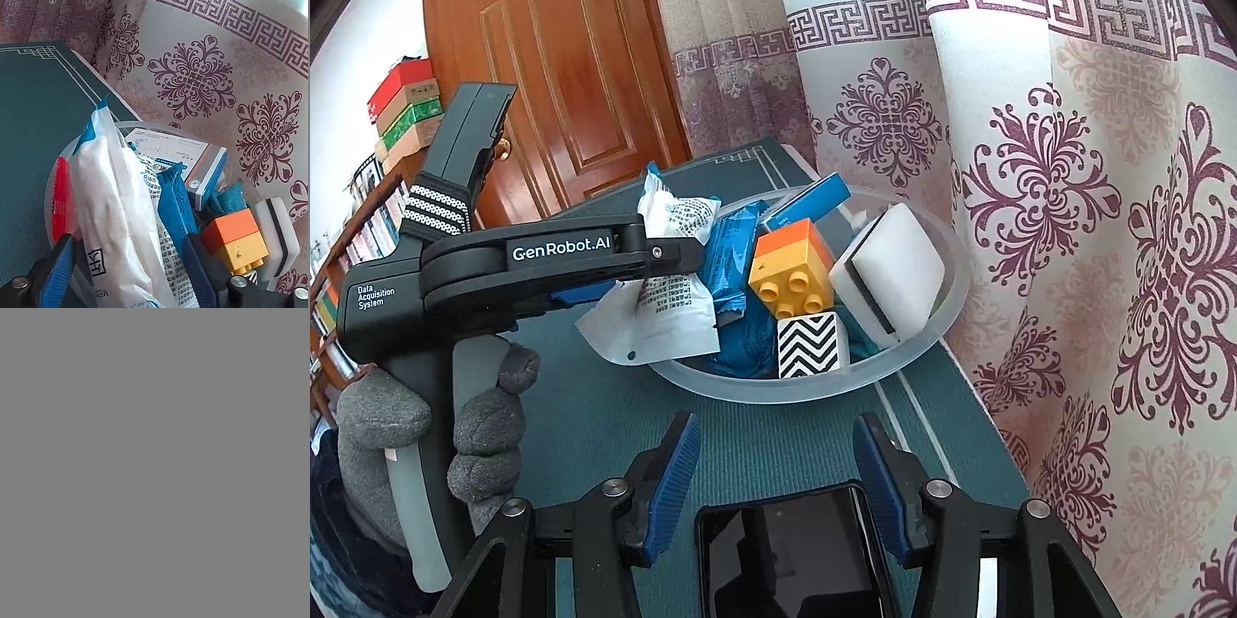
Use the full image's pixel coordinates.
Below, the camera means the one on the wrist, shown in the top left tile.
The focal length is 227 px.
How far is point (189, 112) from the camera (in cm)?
35.1
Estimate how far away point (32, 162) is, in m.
0.205
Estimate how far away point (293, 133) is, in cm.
18.8
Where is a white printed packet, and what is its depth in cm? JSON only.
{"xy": [114, 207], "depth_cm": 10.1}
